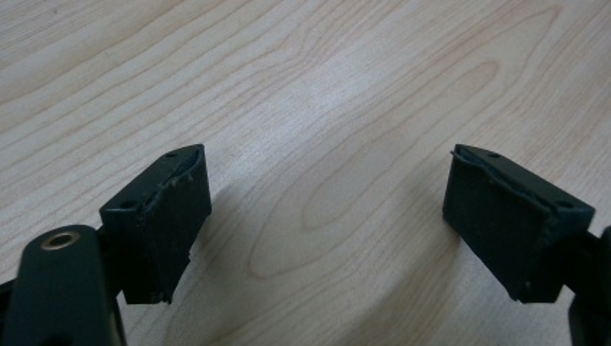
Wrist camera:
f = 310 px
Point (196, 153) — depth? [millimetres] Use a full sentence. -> Looking through the camera, point (196, 153) is about 86 mm away.
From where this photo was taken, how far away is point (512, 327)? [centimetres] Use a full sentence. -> Point (512, 327) lies at roughly 8.7 cm from the camera.
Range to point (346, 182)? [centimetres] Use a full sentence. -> Point (346, 182) appears at a camera distance of 10.5 cm.
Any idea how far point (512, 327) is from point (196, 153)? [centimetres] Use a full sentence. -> From point (512, 327) to point (196, 153) it is 10.1 cm.
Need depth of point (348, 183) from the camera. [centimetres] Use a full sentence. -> The depth of point (348, 183) is 10.5 cm.
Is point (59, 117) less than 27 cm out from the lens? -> Yep.
